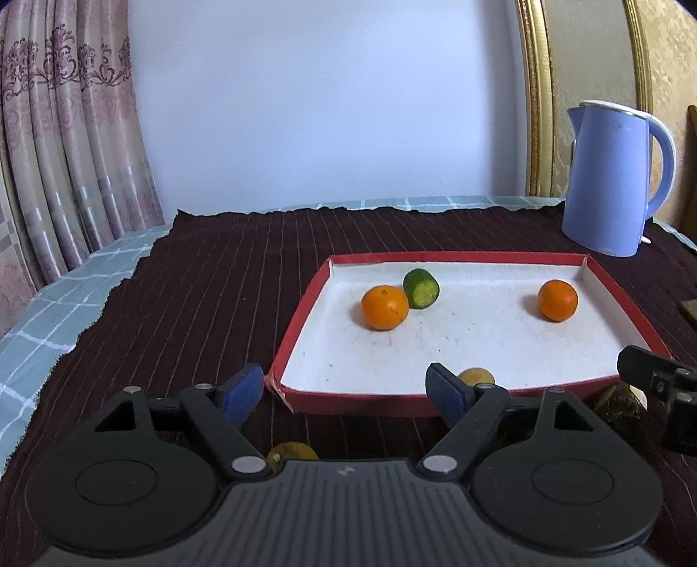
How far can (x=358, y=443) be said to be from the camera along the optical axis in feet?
0.64

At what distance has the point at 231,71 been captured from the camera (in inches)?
29.43

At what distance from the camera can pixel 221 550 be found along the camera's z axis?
36 millimetres

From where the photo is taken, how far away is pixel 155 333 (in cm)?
31.6

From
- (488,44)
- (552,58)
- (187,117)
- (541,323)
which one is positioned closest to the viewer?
(541,323)

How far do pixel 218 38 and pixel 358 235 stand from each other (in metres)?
0.80

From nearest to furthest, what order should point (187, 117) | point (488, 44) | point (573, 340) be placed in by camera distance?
point (573, 340) → point (488, 44) → point (187, 117)

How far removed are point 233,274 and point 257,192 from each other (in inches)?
23.85

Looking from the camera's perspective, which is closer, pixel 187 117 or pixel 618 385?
pixel 618 385

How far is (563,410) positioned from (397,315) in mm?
204

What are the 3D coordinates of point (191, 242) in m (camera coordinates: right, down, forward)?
(-0.285, -0.089, 0.550)

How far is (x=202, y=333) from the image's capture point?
312 mm

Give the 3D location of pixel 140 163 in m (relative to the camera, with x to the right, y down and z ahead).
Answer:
(-0.729, -0.451, 0.928)

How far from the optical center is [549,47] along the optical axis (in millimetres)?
491

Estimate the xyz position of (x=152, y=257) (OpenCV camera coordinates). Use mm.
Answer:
(-348, -60, 509)

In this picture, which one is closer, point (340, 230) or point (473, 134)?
point (340, 230)

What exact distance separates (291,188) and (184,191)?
1.301 feet

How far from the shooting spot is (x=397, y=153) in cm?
81.6

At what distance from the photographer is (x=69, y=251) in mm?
634

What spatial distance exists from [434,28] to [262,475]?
0.93 m

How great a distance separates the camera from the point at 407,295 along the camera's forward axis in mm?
312

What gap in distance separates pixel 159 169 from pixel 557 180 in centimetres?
122.6

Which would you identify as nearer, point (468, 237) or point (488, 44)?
point (468, 237)
